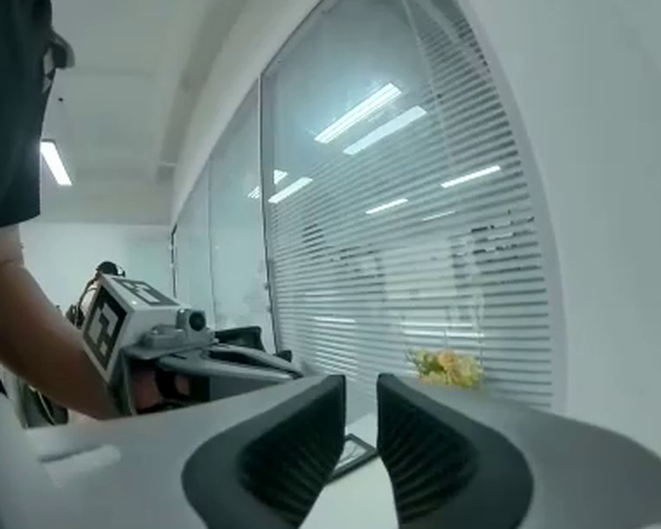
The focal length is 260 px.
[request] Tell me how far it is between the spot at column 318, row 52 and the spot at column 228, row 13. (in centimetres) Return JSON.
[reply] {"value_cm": 177.4}
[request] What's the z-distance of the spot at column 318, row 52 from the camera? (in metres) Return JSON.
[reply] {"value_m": 0.915}
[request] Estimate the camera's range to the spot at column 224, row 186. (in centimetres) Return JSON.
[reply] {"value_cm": 179.3}
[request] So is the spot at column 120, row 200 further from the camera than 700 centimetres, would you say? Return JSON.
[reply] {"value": false}
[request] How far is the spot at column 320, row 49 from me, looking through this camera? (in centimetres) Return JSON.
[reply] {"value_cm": 90.4}
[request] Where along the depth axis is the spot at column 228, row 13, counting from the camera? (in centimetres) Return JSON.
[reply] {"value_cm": 169.1}
